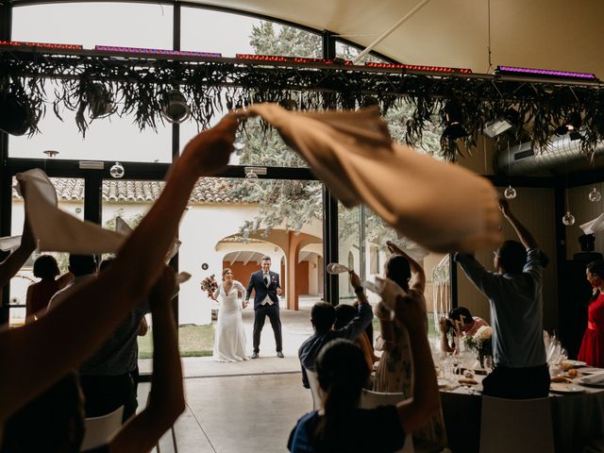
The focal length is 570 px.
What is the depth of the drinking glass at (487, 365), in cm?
427.0
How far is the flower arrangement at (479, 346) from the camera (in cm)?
422.7
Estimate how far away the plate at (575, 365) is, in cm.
462.1
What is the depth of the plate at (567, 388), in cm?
370.1
